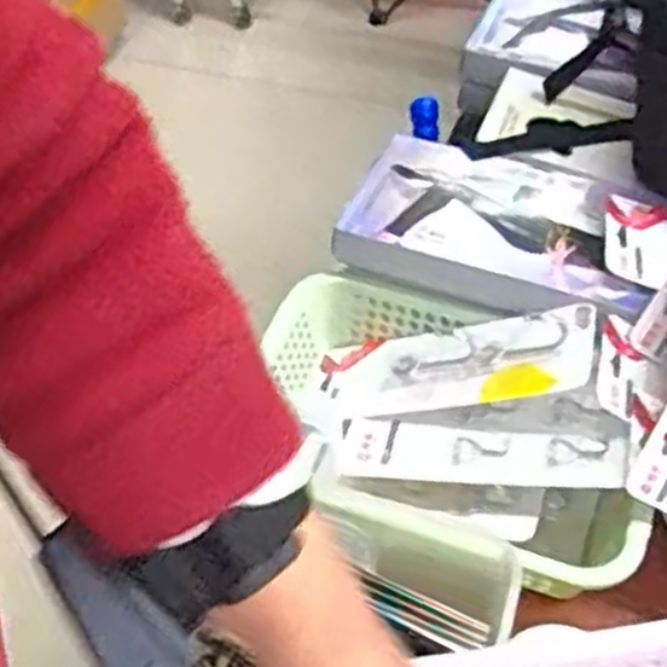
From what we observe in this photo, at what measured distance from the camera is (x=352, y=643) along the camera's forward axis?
0.34m

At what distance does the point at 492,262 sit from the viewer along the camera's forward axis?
788 millimetres

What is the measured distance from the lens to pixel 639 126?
940 millimetres

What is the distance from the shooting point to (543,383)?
0.72 m

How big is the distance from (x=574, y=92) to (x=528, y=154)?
0.13 meters

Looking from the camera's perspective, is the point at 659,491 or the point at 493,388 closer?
the point at 659,491

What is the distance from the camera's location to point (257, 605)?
13.37 inches

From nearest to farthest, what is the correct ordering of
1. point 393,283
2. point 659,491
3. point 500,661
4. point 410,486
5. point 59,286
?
point 59,286 → point 500,661 → point 659,491 → point 410,486 → point 393,283

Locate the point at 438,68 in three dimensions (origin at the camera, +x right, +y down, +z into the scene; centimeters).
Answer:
(21.0, -53.5, 195.0)

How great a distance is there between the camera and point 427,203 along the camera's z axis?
82.5 centimetres

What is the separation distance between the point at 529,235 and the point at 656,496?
0.801 feet

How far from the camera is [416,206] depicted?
0.83 m

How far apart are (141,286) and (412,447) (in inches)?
18.03

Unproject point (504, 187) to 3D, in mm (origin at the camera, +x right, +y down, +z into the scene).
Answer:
(148, -126, 844)

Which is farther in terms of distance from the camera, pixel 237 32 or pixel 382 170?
pixel 237 32

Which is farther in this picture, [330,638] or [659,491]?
[659,491]

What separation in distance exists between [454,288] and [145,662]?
0.51 meters

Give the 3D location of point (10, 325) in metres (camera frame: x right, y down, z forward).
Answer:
(-0.110, -0.003, 0.322)

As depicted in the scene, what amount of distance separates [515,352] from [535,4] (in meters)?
0.51

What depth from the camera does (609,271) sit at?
77.7 cm

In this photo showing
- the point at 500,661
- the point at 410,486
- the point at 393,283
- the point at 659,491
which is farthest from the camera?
the point at 393,283

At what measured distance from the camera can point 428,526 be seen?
0.67 m

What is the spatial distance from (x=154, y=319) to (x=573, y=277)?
521 millimetres
